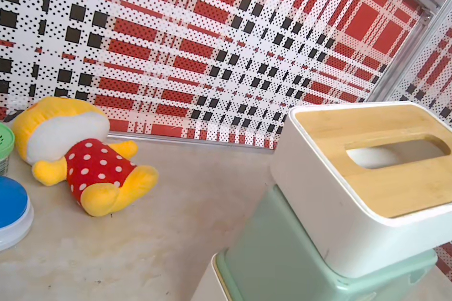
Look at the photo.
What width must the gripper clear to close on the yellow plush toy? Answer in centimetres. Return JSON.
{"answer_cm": 10.6}
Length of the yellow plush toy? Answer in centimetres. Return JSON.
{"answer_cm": 17.4}
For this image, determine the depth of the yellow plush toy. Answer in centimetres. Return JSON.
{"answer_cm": 41.5}
